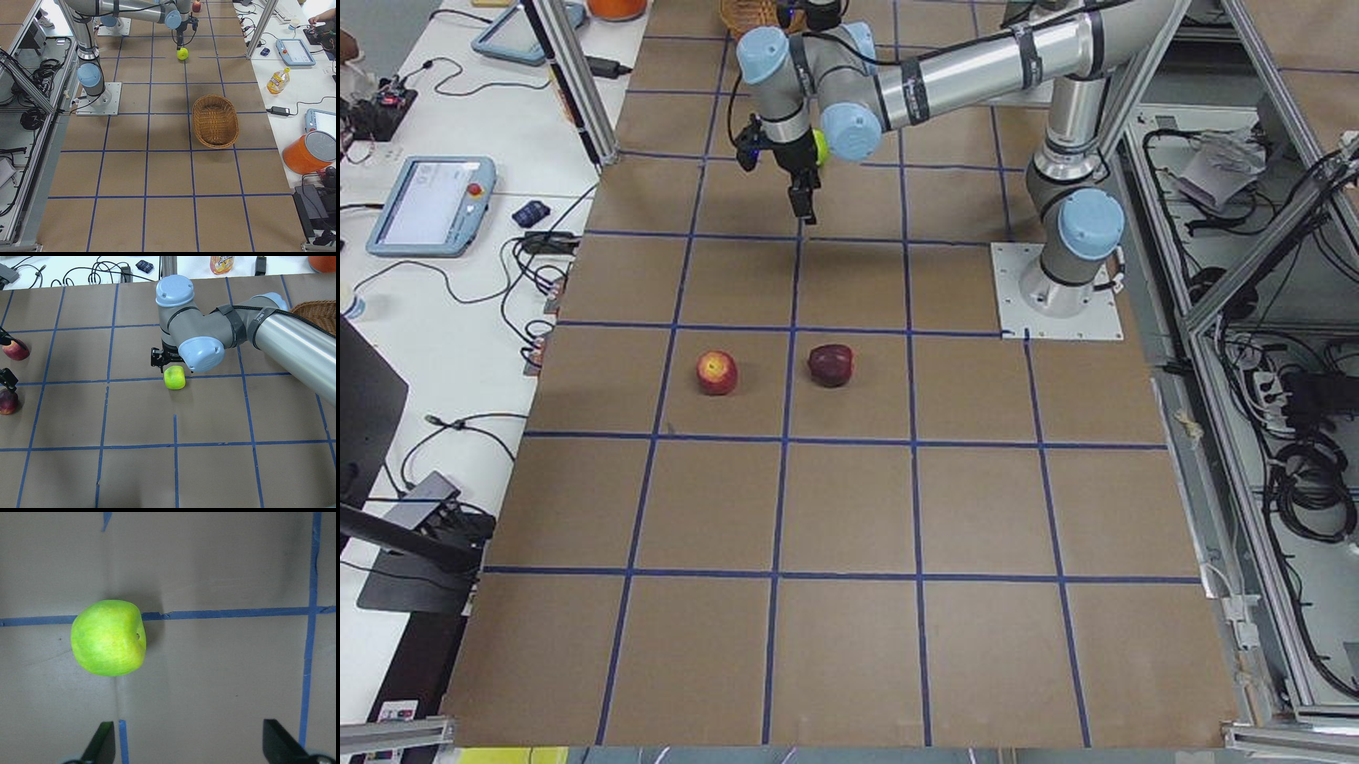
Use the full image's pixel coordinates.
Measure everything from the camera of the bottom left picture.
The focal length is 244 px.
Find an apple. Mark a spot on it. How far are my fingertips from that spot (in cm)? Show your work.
Where the fingertips would meet: at (187, 725), depth ≈ 16.0 cm
Apple: at (108, 638), depth ≈ 23.2 cm
Forward = object depth - fingertip depth = 23.2 - 16.0 = 7.2 cm
Right of the fingertips ≈ -6.9 cm
Down from the fingertips ≈ -5.7 cm
Straight-line distance = √(forward² + right² + down²) = √(7.2² + (-6.9)² + (-5.7)²) = 11.5 cm
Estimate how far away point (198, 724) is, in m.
0.330
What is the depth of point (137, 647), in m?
0.245
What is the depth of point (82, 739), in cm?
32.9
